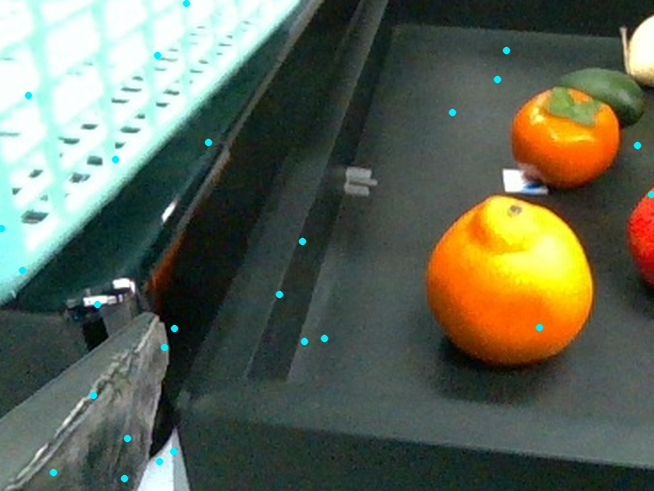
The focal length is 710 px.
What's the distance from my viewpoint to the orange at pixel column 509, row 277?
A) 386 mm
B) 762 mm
A)

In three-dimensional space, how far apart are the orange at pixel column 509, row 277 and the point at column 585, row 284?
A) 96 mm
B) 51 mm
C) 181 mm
B)

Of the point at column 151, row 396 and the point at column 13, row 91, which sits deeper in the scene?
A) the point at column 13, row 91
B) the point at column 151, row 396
A)

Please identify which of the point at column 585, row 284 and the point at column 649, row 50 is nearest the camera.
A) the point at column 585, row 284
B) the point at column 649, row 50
A)

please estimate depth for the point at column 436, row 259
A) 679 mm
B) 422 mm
B)

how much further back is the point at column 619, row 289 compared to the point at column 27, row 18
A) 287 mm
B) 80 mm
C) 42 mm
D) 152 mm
A)

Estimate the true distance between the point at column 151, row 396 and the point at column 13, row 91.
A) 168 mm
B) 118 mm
B)

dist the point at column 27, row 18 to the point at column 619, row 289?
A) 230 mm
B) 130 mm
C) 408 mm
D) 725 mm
C)

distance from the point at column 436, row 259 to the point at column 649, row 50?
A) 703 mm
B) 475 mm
B)

